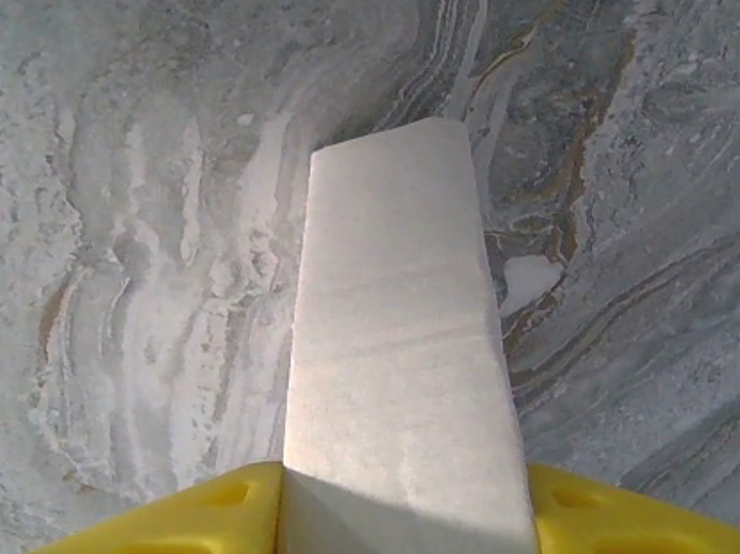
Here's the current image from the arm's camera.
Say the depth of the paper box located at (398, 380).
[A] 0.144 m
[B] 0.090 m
B
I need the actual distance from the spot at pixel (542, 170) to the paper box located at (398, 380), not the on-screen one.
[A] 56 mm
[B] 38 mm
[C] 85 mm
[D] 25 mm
C
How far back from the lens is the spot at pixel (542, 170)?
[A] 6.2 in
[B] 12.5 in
A
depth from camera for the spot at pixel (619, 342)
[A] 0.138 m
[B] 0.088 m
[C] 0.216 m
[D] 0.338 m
C
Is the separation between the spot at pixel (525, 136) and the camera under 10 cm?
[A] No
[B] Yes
A
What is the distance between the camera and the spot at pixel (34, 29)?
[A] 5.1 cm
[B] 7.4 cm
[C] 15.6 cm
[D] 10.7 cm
D
